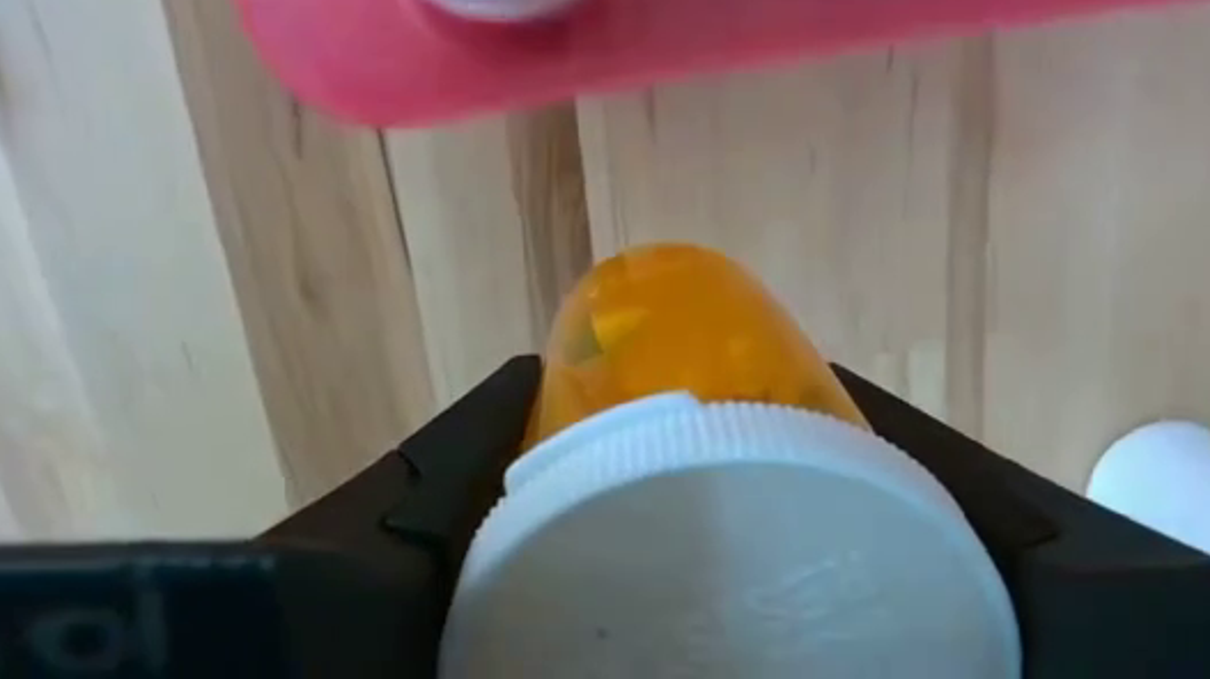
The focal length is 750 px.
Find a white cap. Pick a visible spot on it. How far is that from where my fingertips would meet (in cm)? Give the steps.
Where the fingertips would meet: at (689, 402), depth ≈ 11.0 cm
White cap: at (719, 540), depth ≈ 5.6 cm
Ahead = object depth - fingertip depth = 5.6 - 11.0 = -5.4 cm
Right of the fingertips ≈ -0.3 cm
Down from the fingertips ≈ 0.1 cm
Total distance = √(ahead² + right² + down²) = √((-5.4)² + (-0.3)² + 0.1²) = 5.4 cm
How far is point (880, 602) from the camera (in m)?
0.06
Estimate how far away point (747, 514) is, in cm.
5.6
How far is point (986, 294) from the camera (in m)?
0.19
